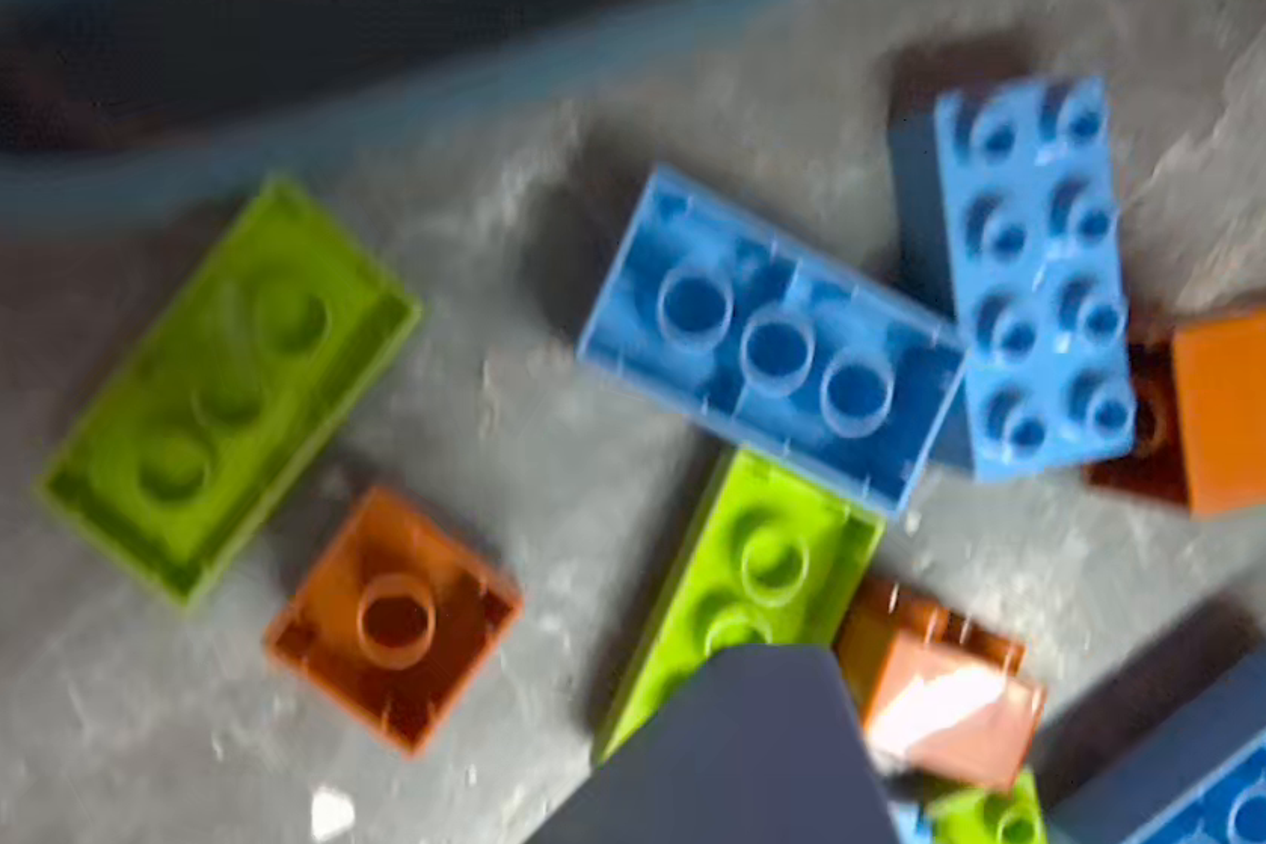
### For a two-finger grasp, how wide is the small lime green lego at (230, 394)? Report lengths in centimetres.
3.3

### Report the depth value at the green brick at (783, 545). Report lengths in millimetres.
195

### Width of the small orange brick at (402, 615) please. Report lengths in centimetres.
3.2

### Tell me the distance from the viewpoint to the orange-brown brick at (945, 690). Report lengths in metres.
0.178

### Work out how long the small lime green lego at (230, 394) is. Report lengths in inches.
2.5

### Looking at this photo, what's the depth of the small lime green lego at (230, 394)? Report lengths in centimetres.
17.6

